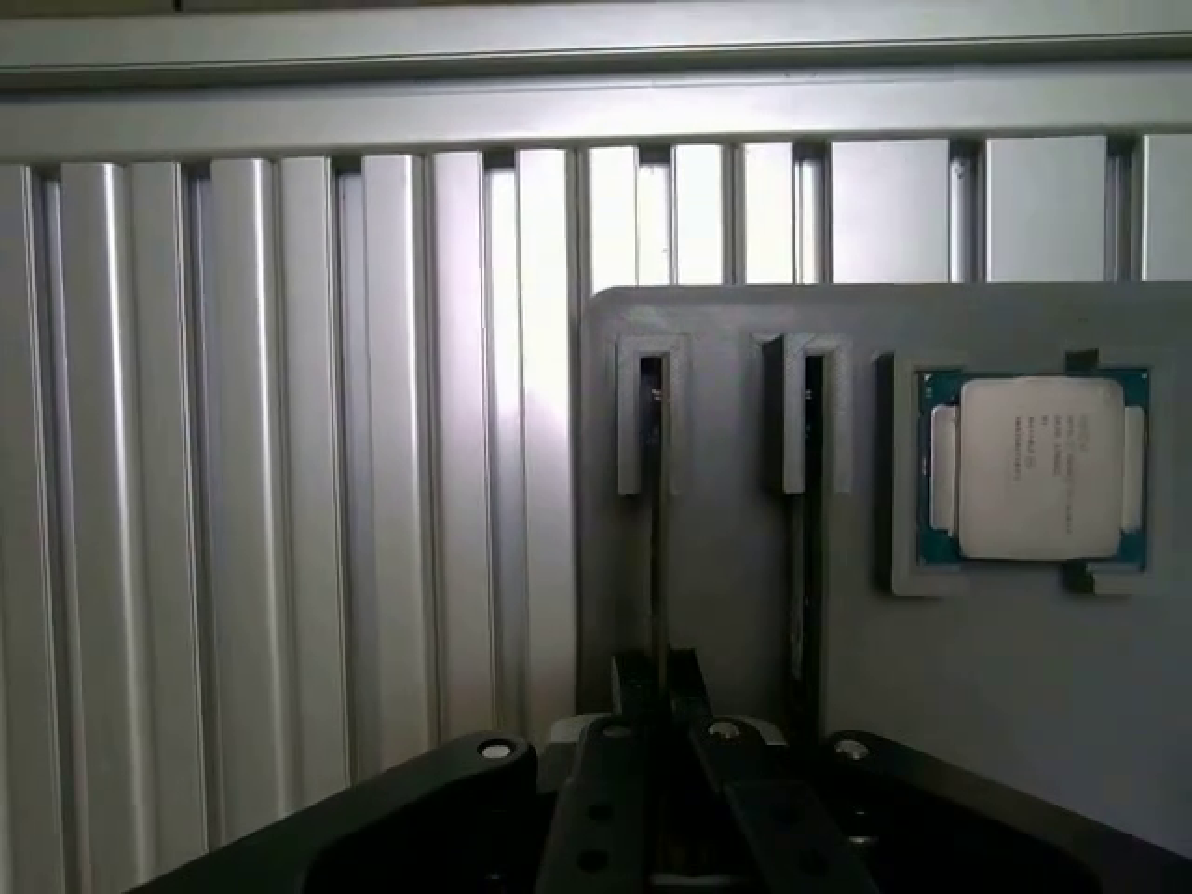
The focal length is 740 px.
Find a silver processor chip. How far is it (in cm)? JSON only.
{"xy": [1040, 451], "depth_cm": 16.6}
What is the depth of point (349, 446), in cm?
19.5
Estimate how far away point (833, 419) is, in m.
0.157
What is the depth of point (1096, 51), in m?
0.184
